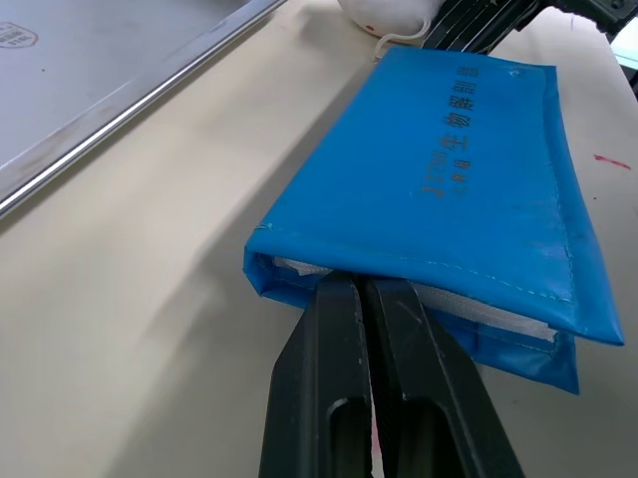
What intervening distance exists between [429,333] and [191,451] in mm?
64

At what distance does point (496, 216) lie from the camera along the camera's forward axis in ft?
0.340

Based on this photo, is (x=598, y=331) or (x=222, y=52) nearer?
(x=598, y=331)

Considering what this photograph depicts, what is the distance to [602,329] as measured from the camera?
7.7cm

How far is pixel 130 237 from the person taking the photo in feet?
0.411

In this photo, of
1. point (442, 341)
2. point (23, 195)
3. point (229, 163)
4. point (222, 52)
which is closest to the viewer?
point (442, 341)

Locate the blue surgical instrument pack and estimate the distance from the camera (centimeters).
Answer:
(449,189), 11.1 centimeters

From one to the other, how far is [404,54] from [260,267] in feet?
0.499

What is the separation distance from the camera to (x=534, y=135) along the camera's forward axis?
0.457ft

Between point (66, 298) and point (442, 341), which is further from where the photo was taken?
point (66, 298)

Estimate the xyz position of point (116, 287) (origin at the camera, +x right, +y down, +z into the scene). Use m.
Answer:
(-0.059, 0.014, 0.114)

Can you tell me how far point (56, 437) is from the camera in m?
0.088

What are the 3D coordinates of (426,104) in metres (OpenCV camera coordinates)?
(0.043, -0.054, 0.155)

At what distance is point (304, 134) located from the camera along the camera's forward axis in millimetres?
173

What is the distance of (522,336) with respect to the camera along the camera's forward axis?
96 millimetres

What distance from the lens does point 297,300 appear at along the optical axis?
0.105 meters

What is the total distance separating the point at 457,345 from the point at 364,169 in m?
0.064

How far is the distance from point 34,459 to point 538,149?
6.49 inches
